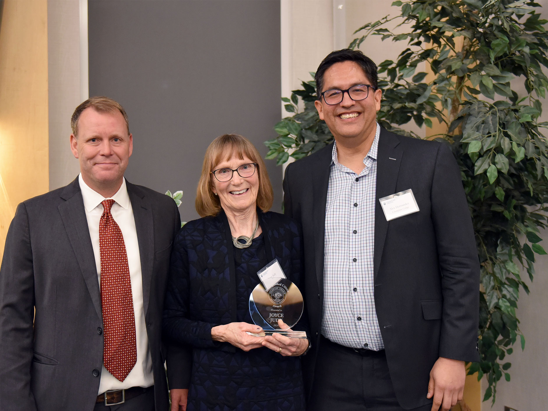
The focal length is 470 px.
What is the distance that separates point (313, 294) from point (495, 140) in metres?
0.98

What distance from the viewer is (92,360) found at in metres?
1.53

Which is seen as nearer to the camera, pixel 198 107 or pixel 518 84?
pixel 518 84

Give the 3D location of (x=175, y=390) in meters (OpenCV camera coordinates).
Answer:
(-0.36, 0.68, 1.71)

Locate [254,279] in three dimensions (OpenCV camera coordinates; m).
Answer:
(-0.07, 0.26, 1.66)

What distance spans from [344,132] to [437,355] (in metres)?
0.89

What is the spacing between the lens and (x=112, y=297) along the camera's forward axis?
1.60m

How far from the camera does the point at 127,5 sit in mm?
3207

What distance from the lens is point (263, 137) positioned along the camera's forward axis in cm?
358

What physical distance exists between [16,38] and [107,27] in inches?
34.3

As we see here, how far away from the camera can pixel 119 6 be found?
318 cm

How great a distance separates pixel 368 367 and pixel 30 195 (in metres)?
1.86

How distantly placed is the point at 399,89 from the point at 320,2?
140cm

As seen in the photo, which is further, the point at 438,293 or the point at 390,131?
the point at 390,131

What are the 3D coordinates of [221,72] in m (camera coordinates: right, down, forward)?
(-0.39, -0.98, 3.46)

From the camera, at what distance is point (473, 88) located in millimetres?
2213

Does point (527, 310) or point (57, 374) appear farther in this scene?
point (527, 310)

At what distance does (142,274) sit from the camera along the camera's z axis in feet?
5.44

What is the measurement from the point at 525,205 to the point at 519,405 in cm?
114

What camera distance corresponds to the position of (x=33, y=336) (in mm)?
1583

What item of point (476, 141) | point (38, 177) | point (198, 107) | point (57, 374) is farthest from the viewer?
point (198, 107)

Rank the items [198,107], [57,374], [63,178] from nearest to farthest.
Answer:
[57,374], [63,178], [198,107]

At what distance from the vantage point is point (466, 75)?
2252 millimetres
